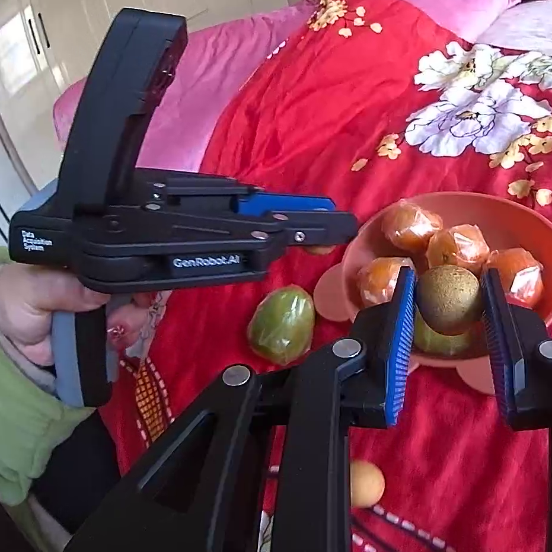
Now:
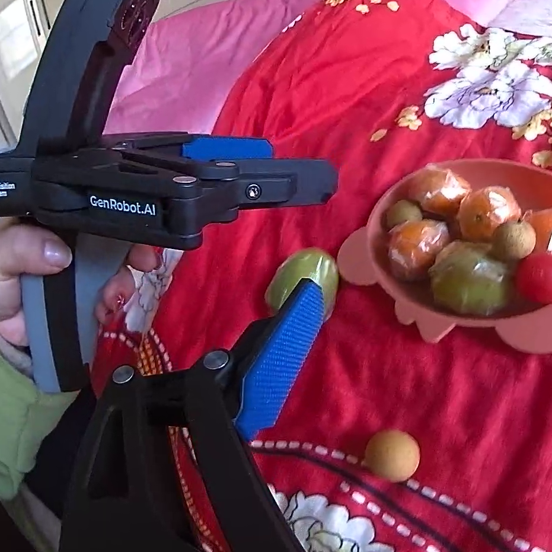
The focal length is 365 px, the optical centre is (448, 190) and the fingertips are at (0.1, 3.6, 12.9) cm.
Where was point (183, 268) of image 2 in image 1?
[176, 300]
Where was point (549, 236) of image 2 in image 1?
[512, 279]
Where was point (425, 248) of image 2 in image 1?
[395, 286]
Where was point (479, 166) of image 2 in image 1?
[453, 199]
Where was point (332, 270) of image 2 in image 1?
[309, 307]
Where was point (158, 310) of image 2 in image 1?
[153, 338]
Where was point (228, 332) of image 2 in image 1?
[214, 363]
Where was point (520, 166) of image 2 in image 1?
[492, 198]
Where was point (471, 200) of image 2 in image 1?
[438, 239]
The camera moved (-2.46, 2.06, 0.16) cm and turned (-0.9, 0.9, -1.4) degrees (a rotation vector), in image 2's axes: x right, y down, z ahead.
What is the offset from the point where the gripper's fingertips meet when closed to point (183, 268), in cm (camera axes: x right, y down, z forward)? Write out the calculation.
Match in image 1: (176, 300)
Lens distortion: too large to triangulate
Depth ~ 23.0 cm
Right of the camera ~ -21.2 cm
Down from the camera ~ 6.3 cm
Offset = (right, down, depth) - fingertips = (-21.2, 6.3, 23.0) - (0.1, 3.6, 12.9) = (-21.3, 2.7, 10.1) cm
Between the fingers? no
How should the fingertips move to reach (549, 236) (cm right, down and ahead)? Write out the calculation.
Match in image 1: (512, 279)
Lens distortion: small
Without the rotation = (512, 279) rotated by (0.9, -0.9, 1.4) degrees = (504, 274)
Disparity in x = 504 - 549 = -45 px
Pixels from centre = 504 - 448 = 56 px
Depth = (focal length * move right - pixels from centre * move ahead) / disparity = (365 * (-2.46) - 56 * 0.16) / (-45) = (-897.9 - 8.96) / (-45) = -906.86 / (-45) = 20.2 cm
Right of the camera ~ 5.8 cm
Down from the camera ~ 2.7 cm
Offset = (right, down, depth) - fingertips = (5.8, 2.7, 20.2) - (0.1, 3.6, 12.9) = (5.7, -0.9, 7.3) cm
Between the fingers? no
